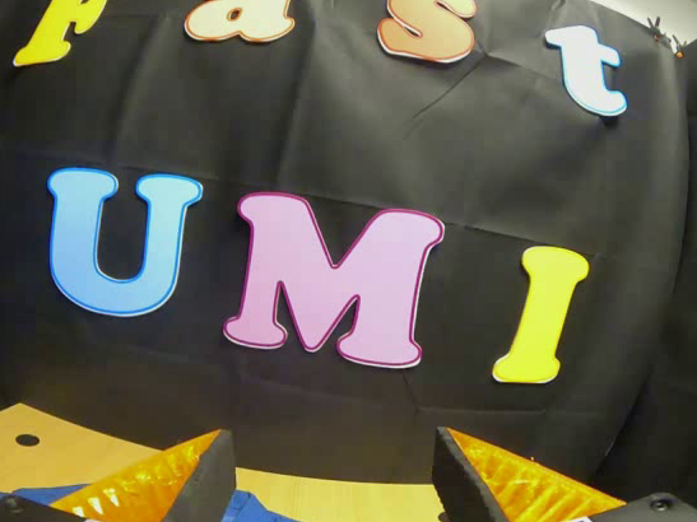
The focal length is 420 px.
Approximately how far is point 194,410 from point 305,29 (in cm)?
87.5

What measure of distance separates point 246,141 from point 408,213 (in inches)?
12.63

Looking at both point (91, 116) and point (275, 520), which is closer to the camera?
point (275, 520)

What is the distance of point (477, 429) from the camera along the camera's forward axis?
28.72 inches

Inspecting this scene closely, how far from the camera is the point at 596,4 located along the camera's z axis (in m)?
0.679

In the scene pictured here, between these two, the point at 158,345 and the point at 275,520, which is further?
the point at 158,345

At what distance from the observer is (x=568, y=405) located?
2.402 ft

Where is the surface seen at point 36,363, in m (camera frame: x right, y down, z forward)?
(-0.680, 0.257, 0.671)

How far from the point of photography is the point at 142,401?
696mm

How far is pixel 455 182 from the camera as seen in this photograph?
683mm

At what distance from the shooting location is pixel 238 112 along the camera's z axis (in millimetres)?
680

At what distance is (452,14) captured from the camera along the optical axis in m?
0.680

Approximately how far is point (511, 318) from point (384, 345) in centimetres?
24.6

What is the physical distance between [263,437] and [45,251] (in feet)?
2.017

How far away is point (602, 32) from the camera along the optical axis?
2.224 ft

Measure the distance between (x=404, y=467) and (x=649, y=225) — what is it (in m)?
0.775

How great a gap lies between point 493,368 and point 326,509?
0.431m

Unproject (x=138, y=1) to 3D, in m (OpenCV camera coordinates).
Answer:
(-0.469, -0.678, 0.654)

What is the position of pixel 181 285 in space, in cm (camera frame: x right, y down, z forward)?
(-30.1, 5.1, 68.8)

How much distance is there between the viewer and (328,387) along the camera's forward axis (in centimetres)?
70.8
